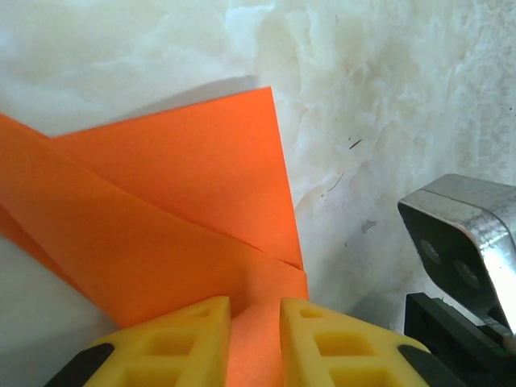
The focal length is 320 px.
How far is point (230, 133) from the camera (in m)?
0.085
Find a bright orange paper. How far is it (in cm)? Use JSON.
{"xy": [160, 213], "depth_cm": 7.3}
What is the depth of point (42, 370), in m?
0.066
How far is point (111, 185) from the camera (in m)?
0.066
